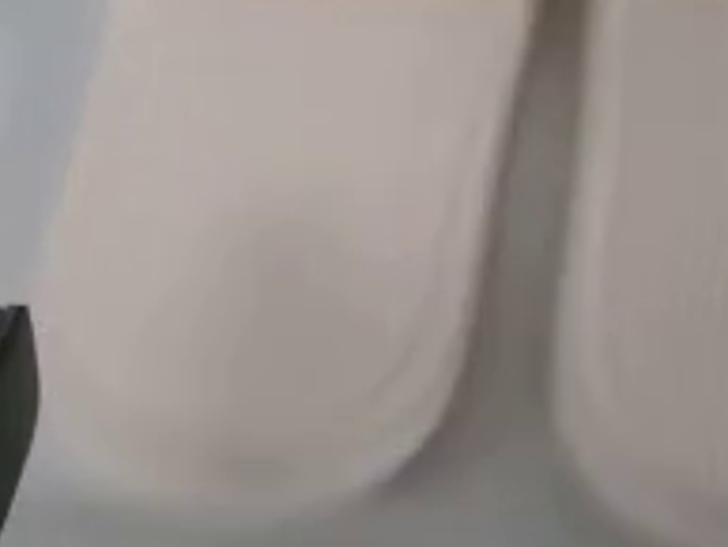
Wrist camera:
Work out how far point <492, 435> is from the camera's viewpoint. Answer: approximately 21.5 centimetres
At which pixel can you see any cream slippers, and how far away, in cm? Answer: <311, 149>, 23.4 centimetres
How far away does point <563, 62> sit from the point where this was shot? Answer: approximately 25.4 centimetres
